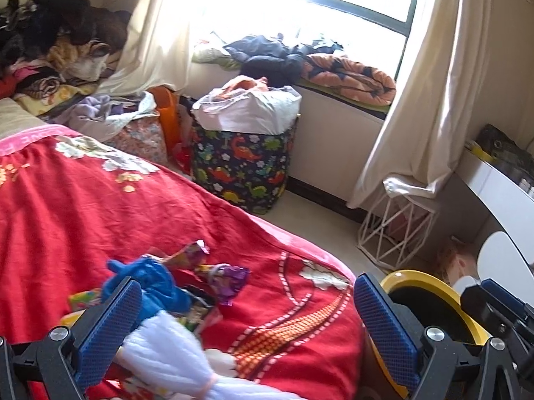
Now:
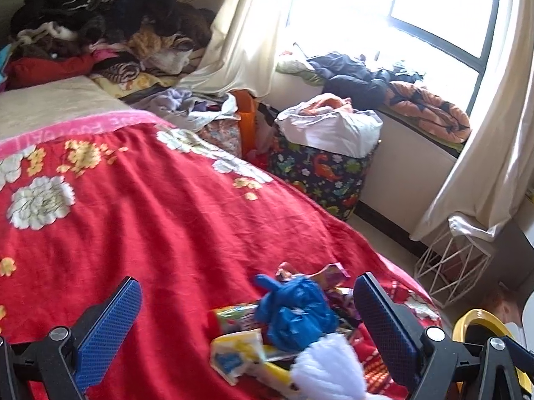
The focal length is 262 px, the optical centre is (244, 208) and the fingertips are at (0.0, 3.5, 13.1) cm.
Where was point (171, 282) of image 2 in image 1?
[40, 275]
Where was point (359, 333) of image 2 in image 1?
[217, 311]
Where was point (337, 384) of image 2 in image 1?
[168, 364]
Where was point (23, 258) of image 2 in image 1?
out of view
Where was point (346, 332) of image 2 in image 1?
[201, 311]
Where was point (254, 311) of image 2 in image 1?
[101, 294]
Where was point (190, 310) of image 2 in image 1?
[50, 298]
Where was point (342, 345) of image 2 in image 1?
[169, 322]
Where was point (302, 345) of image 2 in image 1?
[138, 324]
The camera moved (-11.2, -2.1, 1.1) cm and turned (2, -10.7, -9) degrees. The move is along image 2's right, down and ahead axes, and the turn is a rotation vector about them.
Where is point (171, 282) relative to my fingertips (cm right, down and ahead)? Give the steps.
Match in image 1: (40, 275)
Lens distortion: too large to triangulate
Depth ≈ 22.6 cm
Right of the camera ≈ -6.7 cm
Down from the camera ≈ 6.7 cm
From the fingertips = (right, down, depth) − fingertips = (-6.7, 6.7, 22.6) − (0.0, 3.5, 13.1) = (-6.7, 3.2, 9.5) cm
Would closing now pinch that exact spot? no
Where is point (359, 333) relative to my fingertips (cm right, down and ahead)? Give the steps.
Match in image 1: (217, 311)
Lens distortion: too large to triangulate
Depth ≈ 22.2 cm
Right of the camera ≈ 11.5 cm
Down from the camera ≈ 12.6 cm
From the fingertips = (right, down, depth) − fingertips = (11.5, 12.6, 22.2) − (0.0, 3.5, 13.1) = (11.5, 9.1, 9.1) cm
Would closing now pinch that exact spot? no
